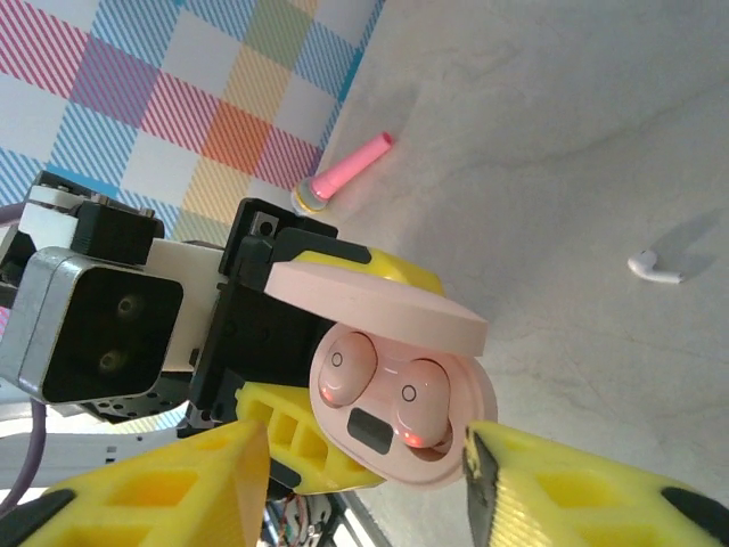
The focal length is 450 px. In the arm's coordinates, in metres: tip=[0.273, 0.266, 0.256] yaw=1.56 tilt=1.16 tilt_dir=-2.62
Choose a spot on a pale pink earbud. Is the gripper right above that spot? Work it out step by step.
Pale pink earbud: pixel (422, 424)
Spot straight below the gripper: (441, 449)
Gap right in the picture: about -0.003 m
Gap up in the picture: about 0.006 m
Picture right, in the arm's axes = (cos(yaw), sin(yaw)) = (cos(1.56), sin(1.56)) = (0.011, 1.000)
Picture up, in the arm's axes = (-sin(yaw), cos(yaw)) = (-1.000, 0.011)
Move = gap right * picture right + gap up * picture up = -0.003 * (0.011, 1.000) + 0.006 * (-1.000, 0.011) = (-0.006, -0.003) m
Goal = tip + move = (0.273, 0.266) + (-0.006, -0.003) = (0.267, 0.263) m
Length of the move = sqrt((-0.006)^2 + (-0.003)^2) = 0.007 m
Lined up (within 0.02 m)? 0.007 < 0.02, so yes
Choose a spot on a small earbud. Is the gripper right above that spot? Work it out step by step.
Small earbud: pixel (641, 262)
Spot straight below the gripper: (441, 449)
Gap right in the picture: about -0.005 m (measured parallel to the ground, though from here the point appears right of the landing spot)
Gap up in the picture: about 0.122 m
Picture right, in the arm's axes = (cos(yaw), sin(yaw)) = (cos(1.56), sin(1.56)) = (0.011, 1.000)
Picture up, in the arm's axes = (-sin(yaw), cos(yaw)) = (-1.000, 0.011)
Move = gap right * picture right + gap up * picture up = -0.005 * (0.011, 1.000) + 0.122 * (-1.000, 0.011) = (-0.122, -0.004) m
Goal = tip + move = (0.273, 0.266) + (-0.122, -0.004) = (0.151, 0.262) m
Length of the move = sqrt((-0.122)^2 + (-0.004)^2) = 0.122 m
Lined up (within 0.02 m)? 0.122 >= 0.02, so no
